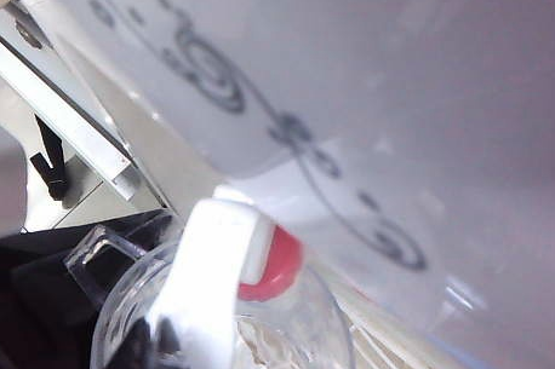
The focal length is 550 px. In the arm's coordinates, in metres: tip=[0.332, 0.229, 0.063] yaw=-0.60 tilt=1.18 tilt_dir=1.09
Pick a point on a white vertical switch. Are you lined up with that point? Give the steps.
White vertical switch: pixel (211, 284)
Where the gripper would land if it went straight down: (153, 325)
Gap right in the picture ≈ 0.010 m
Gap up in the picture ≈ 0.007 m
Picture right, in the arm's axes = (cos(yaw), sin(yaw)) = (cos(-0.60), sin(-0.60)) = (0.825, -0.565)
Picture up, in the arm's axes = (-sin(yaw), cos(yaw)) = (0.565, 0.825)
Move = gap right × picture right + gap up × picture up = 0.010 × (0.825, -0.565) + 0.007 × (0.565, 0.825) = (0.012, 0.000) m
Goal = tip + move = (0.332, 0.229) + (0.012, 0.000) = (0.344, 0.229) m
Length of the move = √(0.012² + 0.000²) = 0.012 m
Lined up (within 0.02 m)? 0.012 < 0.02, so yes
